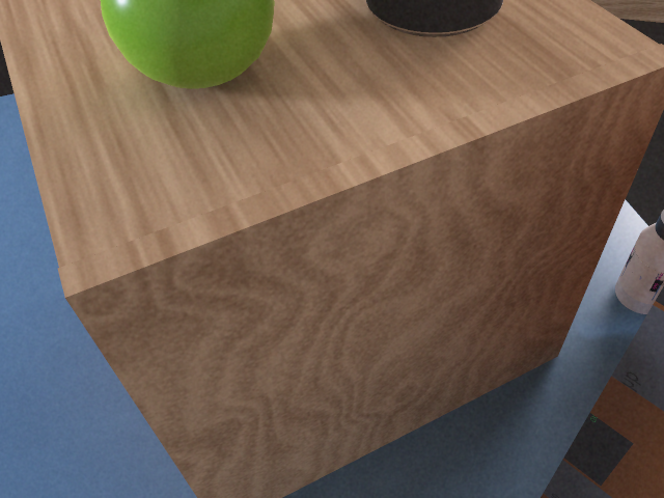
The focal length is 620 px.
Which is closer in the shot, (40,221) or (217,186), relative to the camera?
(217,186)

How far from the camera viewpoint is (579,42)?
312mm

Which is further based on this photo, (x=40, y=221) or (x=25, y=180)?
(x=25, y=180)

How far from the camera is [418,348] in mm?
383

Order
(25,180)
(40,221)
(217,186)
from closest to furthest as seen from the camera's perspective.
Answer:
(217,186) < (40,221) < (25,180)

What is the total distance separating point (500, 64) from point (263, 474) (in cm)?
28.9

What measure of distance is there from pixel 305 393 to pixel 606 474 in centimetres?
17.0

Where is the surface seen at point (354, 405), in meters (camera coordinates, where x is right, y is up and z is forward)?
(0.014, -0.100, 0.398)

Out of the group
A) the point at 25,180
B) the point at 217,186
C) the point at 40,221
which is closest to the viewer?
the point at 217,186

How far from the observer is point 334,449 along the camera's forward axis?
43.4cm

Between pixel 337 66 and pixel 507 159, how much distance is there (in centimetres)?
9.5

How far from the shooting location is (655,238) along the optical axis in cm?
48.4

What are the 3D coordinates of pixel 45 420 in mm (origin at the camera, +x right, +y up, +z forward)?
(-229, -137, 502)

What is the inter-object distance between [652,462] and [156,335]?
0.242 m

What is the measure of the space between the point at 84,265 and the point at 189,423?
0.124 meters

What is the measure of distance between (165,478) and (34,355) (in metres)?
0.172

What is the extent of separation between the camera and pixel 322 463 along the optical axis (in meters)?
0.440

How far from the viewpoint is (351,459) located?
46.0 cm

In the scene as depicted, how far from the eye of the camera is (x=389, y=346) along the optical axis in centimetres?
36.4

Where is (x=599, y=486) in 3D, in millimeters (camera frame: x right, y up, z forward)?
(150, -133, 349)

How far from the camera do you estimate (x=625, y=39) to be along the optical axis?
1.020ft

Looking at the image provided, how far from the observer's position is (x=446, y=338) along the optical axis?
392mm
